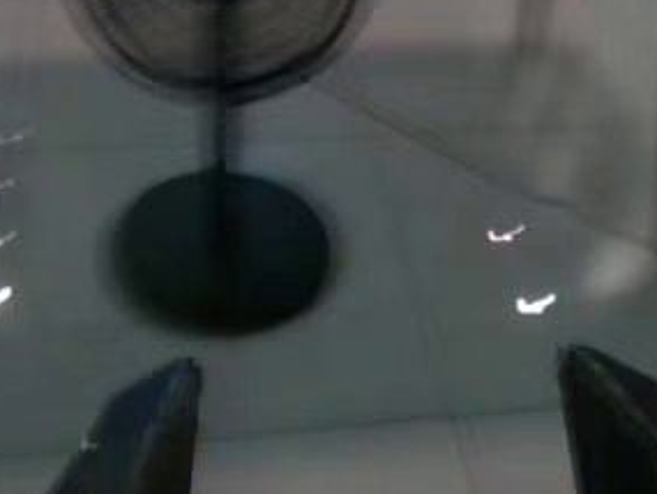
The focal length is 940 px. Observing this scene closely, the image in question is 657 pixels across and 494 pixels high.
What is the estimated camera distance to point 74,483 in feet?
0.276

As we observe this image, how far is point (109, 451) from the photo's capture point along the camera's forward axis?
0.087 meters

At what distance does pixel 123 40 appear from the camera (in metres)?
0.957

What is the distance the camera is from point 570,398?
109 mm
